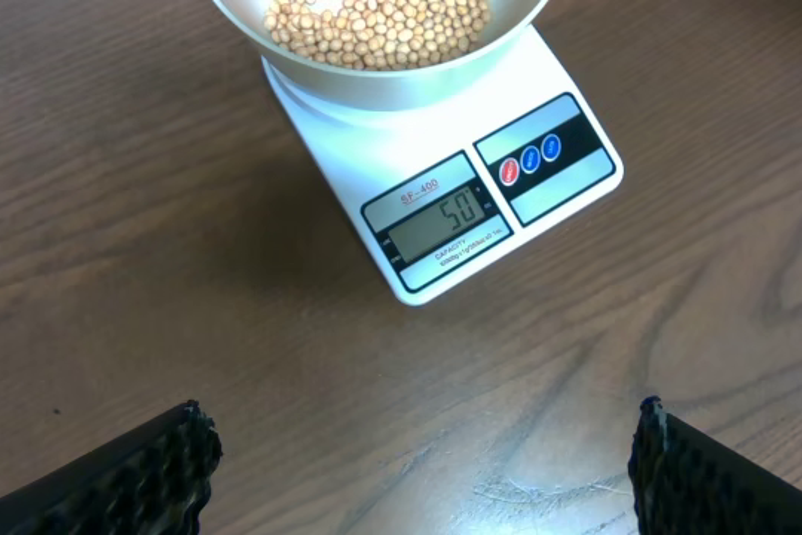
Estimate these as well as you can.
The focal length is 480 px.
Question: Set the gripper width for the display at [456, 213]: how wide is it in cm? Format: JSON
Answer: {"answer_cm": 2.1}

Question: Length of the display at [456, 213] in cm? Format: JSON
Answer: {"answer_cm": 5.2}

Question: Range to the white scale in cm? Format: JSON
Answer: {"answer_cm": 27.1}

